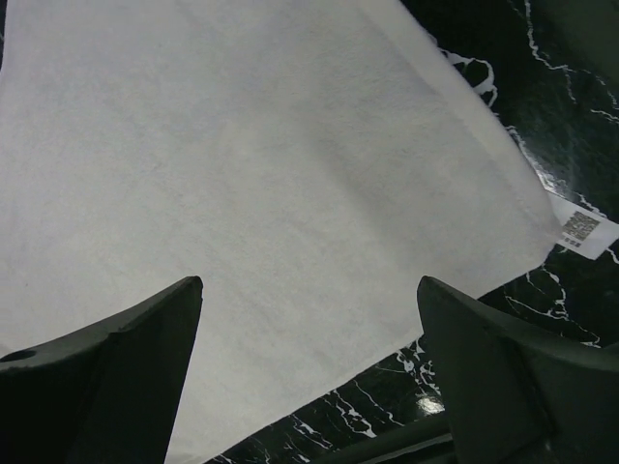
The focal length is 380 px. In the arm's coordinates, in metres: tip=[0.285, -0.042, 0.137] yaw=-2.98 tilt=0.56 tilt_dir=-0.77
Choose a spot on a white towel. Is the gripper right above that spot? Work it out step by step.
White towel: pixel (291, 152)
Where the gripper would land: (377, 191)
Error right in the image ≈ -0.061 m
Error up in the image ≈ 0.023 m
Image right, in the arm's axes = (cos(yaw), sin(yaw)) = (cos(-2.98), sin(-2.98)) = (-0.987, -0.161)
Image up, in the arm's axes = (-sin(yaw), cos(yaw)) = (0.161, -0.987)
Move = error right × image right + error up × image up = -0.061 × (-0.987, -0.161) + 0.023 × (0.161, -0.987) = (0.064, -0.013) m
New position = tip + move = (0.285, -0.042) + (0.064, -0.013) = (0.349, -0.055) m
Length of the move = √(0.064² + (-0.013)²) = 0.065 m
Lined up (within 0.02 m)? 0.065 ≥ 0.02, so no
